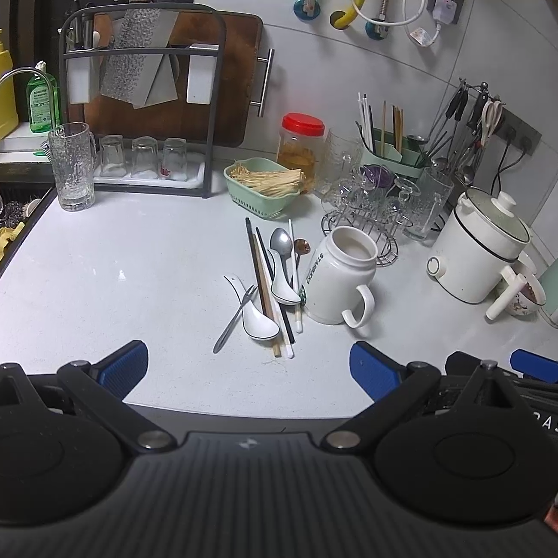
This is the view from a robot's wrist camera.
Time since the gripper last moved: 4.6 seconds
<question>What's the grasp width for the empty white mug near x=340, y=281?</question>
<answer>92 mm</answer>
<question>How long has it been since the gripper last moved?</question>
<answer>It has been 4.6 seconds since the gripper last moved.</answer>
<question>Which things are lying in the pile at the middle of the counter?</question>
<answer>There are chopsticks, white ceramic spoons, metal spoons and a white jug.</answer>
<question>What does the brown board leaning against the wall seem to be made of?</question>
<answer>Wood</answer>
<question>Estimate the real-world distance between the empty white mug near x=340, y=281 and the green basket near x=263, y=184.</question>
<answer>283 mm</answer>
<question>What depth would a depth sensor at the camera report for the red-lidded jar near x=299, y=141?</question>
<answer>629 mm</answer>
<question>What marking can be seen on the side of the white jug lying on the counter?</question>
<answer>It has dark lettering printed on its side.</answer>
